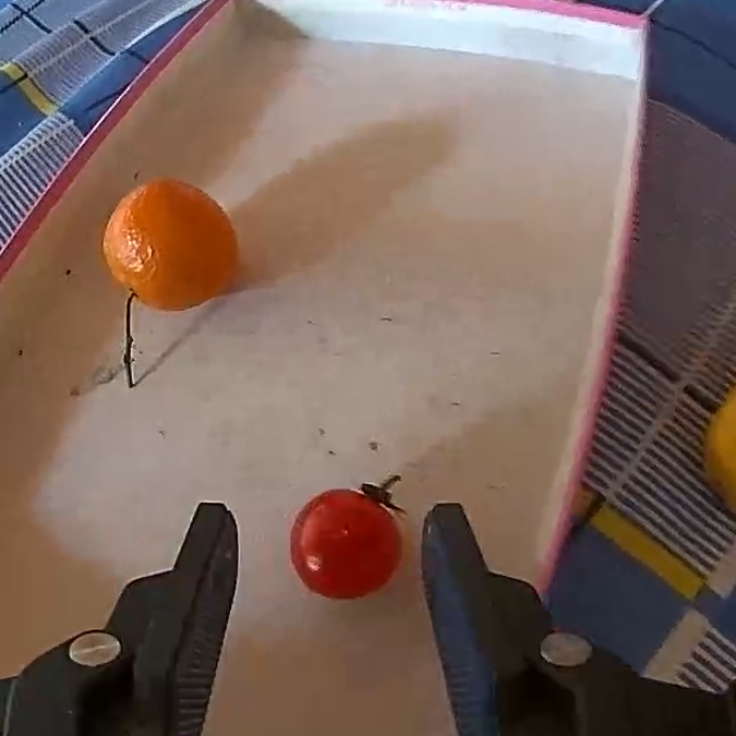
### In image coordinates where x increases rightward, what sign, negative or positive, does the horizontal displacement from the small red tomato near (x=345, y=542) to the orange near (x=170, y=244) have?
negative

### Would pushing the small red tomato near (x=345, y=542) to the right, as seen from the camera, move it toward the orange near (x=170, y=244)?
no

